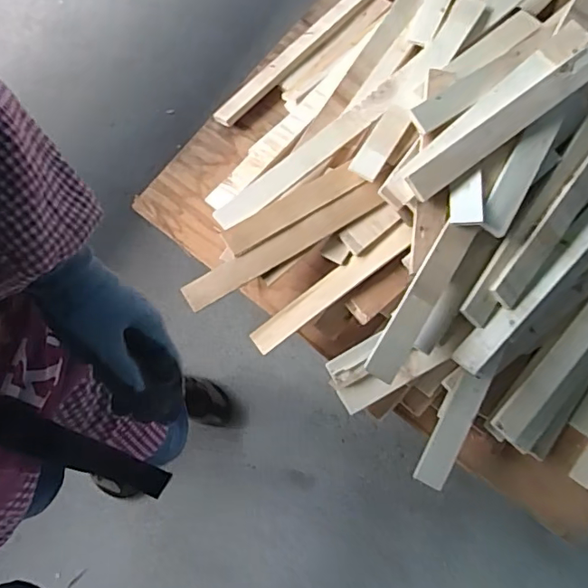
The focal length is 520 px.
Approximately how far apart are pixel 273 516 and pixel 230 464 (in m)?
0.14

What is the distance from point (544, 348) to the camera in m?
0.97

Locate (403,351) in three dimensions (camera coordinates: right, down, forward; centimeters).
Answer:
(17.1, 9.1, 83.1)

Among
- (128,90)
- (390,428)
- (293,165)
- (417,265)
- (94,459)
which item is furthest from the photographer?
(128,90)

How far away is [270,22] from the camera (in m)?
1.39

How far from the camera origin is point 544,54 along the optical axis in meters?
0.94

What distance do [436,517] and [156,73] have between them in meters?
1.24

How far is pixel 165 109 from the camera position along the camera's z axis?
1299 mm

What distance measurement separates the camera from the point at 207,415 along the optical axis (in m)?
1.07

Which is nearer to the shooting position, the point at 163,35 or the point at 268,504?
the point at 268,504

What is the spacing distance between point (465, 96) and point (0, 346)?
0.85 meters

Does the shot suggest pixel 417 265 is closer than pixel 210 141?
Yes

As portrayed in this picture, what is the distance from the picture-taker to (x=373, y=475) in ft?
3.58

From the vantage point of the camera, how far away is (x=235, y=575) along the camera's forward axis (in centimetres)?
102.8

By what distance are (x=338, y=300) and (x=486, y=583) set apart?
63.2 cm

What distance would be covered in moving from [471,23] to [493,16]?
0.08 metres

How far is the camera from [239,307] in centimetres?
114.9

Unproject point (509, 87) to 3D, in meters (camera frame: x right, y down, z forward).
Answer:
(0.366, -0.351, 0.919)

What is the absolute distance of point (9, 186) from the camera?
272 mm

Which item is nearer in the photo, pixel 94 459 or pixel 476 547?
pixel 94 459

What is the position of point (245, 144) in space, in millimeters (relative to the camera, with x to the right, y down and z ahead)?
(-104, -319, 1122)

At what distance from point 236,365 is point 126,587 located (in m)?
0.50

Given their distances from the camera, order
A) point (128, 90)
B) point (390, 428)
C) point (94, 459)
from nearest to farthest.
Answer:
1. point (94, 459)
2. point (390, 428)
3. point (128, 90)
